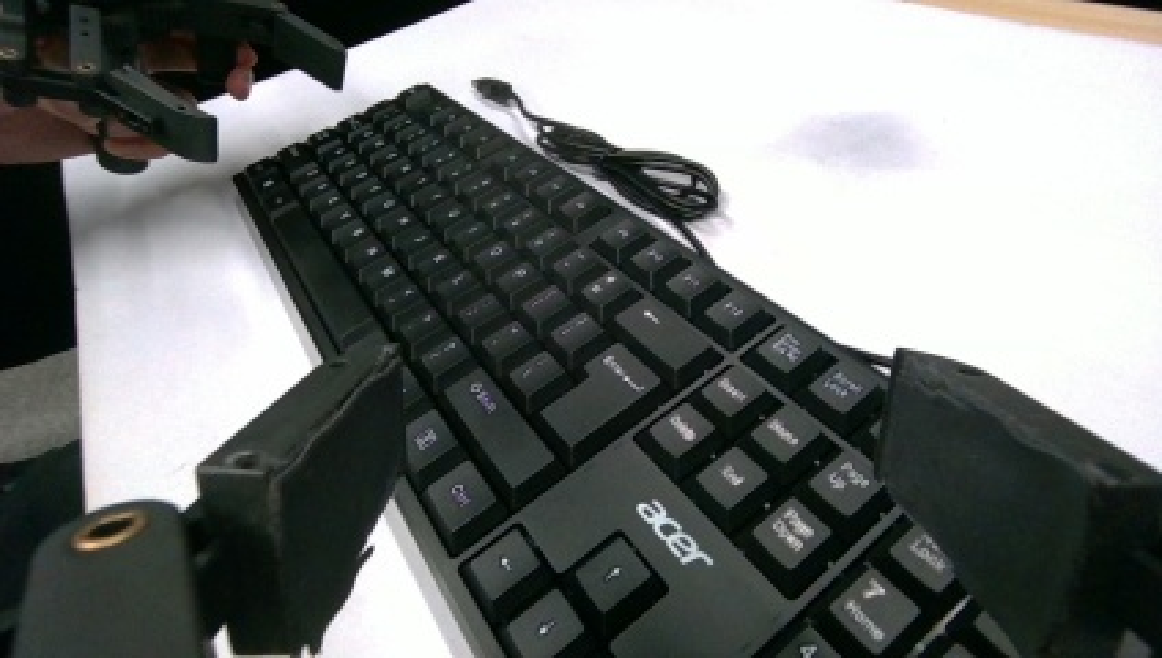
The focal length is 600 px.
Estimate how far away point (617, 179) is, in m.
0.281
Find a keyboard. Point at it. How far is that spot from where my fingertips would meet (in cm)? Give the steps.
Where the fingertips would meet: pixel (627, 364), depth ~ 11.2 cm
Keyboard: pixel (650, 514), depth ~ 15.0 cm
Ahead = object depth - fingertip depth = 15.0 - 11.2 = 3.8 cm
Right of the fingertips ~ 0.9 cm
Down from the fingertips ~ 4.0 cm
Total distance = sqrt(ahead**2 + right**2 + down**2) = sqrt(3.8**2 + 0.9**2 + 4.0**2) = 5.6 cm
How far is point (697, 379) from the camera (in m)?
0.175
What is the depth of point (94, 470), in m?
0.217
